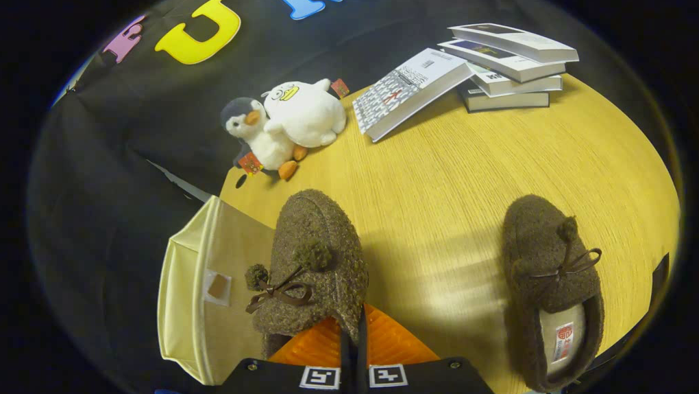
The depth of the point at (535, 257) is 14.1 cm.
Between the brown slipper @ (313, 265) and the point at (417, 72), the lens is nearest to the brown slipper @ (313, 265).
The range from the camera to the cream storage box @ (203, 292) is 16.9 cm.
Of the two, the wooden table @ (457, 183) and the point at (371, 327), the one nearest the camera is the point at (371, 327).
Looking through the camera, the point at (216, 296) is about 18.2 cm away.
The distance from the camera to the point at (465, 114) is 34.8 cm.
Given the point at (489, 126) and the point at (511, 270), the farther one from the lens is the point at (489, 126).
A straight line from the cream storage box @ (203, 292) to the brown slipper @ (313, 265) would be 14.6 cm long.
